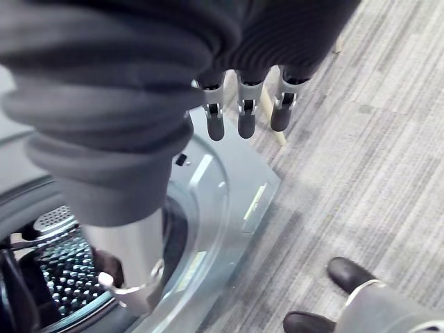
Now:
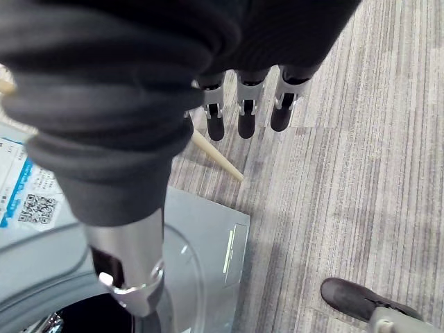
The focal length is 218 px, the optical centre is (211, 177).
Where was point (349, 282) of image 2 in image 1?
[358, 265]
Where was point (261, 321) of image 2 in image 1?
[262, 271]
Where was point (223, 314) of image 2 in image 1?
[232, 253]
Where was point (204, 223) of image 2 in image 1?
[242, 167]
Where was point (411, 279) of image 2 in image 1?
[421, 280]
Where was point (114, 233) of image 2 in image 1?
on the gripper
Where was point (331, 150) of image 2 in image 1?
[391, 137]
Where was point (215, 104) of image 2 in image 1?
on the gripper
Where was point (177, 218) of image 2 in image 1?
[223, 153]
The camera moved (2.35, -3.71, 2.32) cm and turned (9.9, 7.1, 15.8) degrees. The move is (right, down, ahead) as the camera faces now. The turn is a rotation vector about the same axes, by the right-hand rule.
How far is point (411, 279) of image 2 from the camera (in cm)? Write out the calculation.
In image 1: (421, 280)
Lens distortion: small
Without the rotation = (421, 280) rotated by (-9.9, -7.1, -15.8) degrees = (410, 257)
Parallax in y = 257 - 279 = -22 px
Pixels from centre = 257 - 177 = 80 px
Depth = (focal length * move down - pixels from centre * move ahead) / parallax = (218 * (-3.71) - 80 * 2.32) / (-22) = (-808.78 - 185.6) / (-22) = -994.38 / (-22) = 45.2 cm
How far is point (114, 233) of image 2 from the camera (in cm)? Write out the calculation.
In image 1: it moves with the camera, so can't triangulate
Depth by eye ~ 6.4 cm
